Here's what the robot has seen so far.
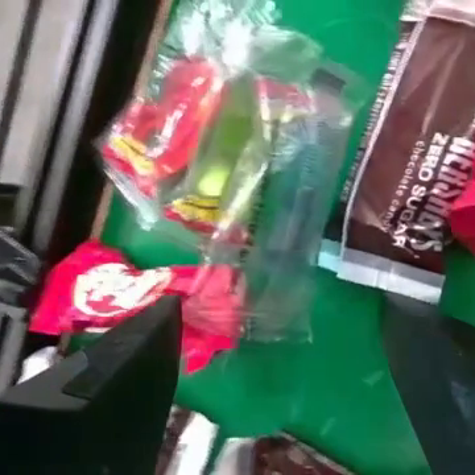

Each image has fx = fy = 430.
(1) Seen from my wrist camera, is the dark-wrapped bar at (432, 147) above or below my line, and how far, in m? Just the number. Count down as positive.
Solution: -0.04
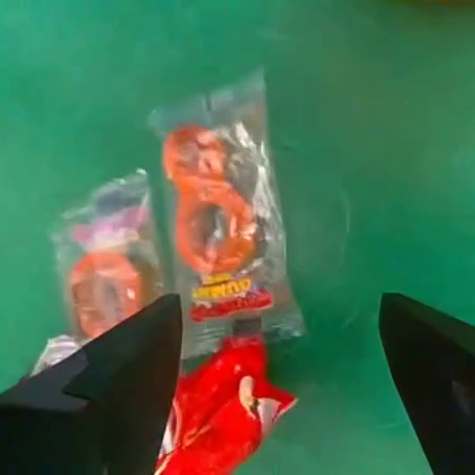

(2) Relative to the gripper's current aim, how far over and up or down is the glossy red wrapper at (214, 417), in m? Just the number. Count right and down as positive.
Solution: -0.02, 0.03
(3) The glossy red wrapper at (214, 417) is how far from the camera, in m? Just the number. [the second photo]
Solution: 0.11
